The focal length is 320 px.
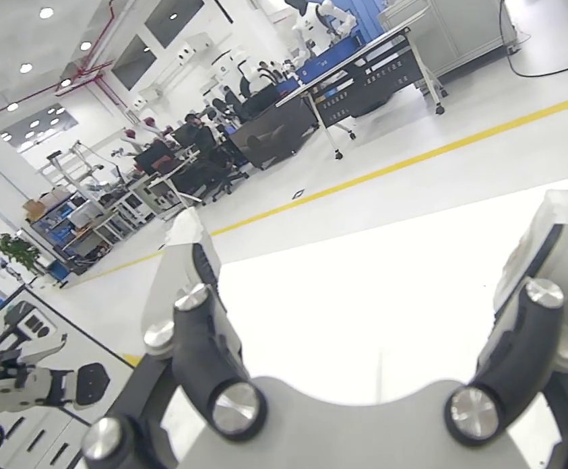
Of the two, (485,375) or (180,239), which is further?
(180,239)

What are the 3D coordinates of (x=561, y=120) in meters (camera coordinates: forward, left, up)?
(1.422, -1.477, 0.595)

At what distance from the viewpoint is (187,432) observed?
530 millimetres

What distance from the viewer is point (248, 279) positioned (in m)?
0.745

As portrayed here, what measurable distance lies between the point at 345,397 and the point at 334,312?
5.03 inches

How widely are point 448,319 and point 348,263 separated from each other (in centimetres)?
21.3

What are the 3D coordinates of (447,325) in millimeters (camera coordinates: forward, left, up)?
(343, -180, -102)

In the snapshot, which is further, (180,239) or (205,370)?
(180,239)

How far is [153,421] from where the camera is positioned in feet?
0.275

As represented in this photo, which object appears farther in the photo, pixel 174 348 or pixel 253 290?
pixel 253 290

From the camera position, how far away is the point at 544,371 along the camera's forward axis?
6.1cm

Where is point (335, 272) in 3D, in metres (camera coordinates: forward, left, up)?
(0.548, -0.090, -0.064)

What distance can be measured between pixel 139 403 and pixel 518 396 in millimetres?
83

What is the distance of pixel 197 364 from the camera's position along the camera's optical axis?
3.09 inches

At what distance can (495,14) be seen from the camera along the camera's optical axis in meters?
2.265

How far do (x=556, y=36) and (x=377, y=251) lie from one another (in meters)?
3.032

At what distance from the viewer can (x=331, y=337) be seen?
0.455 meters

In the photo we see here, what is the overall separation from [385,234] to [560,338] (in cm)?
47.5

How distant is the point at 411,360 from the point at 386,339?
0.044 m

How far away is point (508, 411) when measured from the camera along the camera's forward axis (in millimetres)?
60

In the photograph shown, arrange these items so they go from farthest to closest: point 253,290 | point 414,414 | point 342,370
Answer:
point 253,290 > point 342,370 > point 414,414

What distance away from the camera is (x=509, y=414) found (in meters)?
0.060

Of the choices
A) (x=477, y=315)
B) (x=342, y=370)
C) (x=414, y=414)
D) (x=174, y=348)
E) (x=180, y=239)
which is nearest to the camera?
(x=414, y=414)
